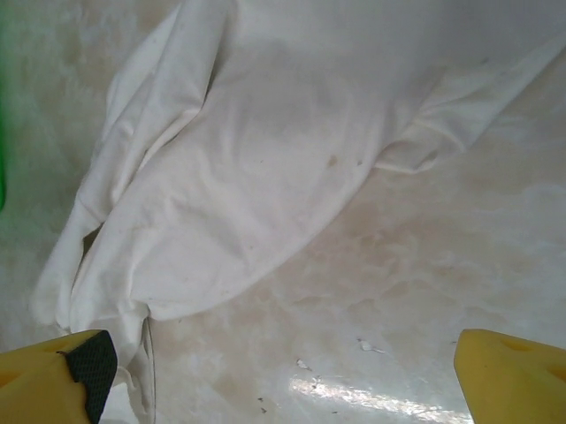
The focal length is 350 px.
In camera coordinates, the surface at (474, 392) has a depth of 9 cm.
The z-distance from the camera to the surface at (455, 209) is 19 cm.
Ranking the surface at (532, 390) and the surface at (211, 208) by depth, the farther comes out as the surface at (211, 208).
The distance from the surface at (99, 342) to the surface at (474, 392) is 10 cm.
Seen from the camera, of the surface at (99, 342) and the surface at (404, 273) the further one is the surface at (404, 273).
